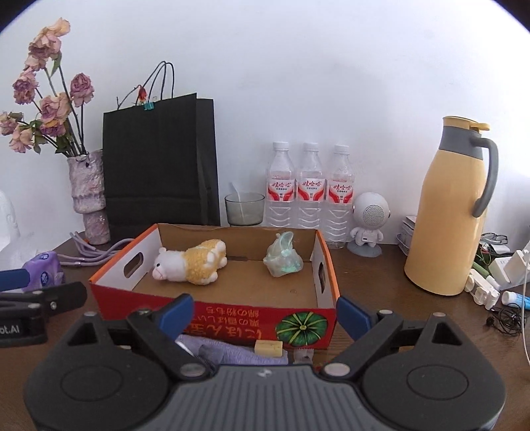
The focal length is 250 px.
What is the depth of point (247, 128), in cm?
49.2
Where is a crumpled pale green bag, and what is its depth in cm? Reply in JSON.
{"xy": [283, 255], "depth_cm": 39.8}
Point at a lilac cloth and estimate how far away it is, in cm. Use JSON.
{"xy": [229, 351], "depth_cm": 22.4}
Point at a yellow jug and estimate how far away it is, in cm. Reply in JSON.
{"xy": [447, 206], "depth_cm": 31.5}
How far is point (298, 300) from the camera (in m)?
0.366
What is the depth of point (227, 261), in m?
0.467
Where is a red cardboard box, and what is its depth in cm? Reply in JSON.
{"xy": [232, 318], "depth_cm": 25.9}
